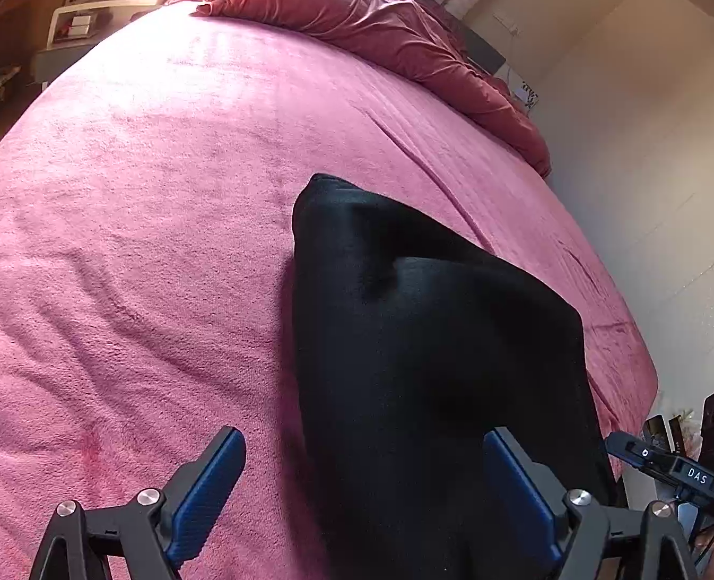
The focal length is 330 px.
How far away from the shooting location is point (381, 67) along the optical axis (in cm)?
88.1

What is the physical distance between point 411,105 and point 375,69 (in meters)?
0.230

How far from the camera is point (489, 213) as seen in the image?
1.671 feet

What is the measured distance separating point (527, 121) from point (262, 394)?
5.443 ft

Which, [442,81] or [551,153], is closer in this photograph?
[442,81]

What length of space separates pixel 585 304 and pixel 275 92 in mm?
683

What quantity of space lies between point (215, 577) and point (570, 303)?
631 mm

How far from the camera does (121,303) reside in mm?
126

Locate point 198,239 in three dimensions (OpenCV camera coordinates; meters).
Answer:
(-0.092, -0.032, 0.174)

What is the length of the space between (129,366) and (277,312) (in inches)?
3.28

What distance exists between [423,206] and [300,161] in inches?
6.51

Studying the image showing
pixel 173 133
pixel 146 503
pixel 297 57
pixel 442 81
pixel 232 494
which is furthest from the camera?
pixel 442 81

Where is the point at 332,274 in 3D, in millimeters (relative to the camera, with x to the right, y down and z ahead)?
(-11, -7, 150)

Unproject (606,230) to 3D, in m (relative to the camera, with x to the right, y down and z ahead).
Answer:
(1.455, -0.411, 1.510)

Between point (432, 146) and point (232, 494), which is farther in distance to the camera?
point (432, 146)

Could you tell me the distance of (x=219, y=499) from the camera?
7.9 centimetres

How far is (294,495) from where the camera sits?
0.119 meters

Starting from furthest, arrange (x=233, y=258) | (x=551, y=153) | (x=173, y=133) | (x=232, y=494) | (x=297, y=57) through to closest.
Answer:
1. (x=551, y=153)
2. (x=297, y=57)
3. (x=173, y=133)
4. (x=233, y=258)
5. (x=232, y=494)

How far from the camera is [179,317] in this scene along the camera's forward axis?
0.141 meters

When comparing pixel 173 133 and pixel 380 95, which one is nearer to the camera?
pixel 173 133

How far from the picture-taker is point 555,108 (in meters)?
1.859

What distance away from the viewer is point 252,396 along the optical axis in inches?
5.43

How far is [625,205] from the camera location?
4.575ft
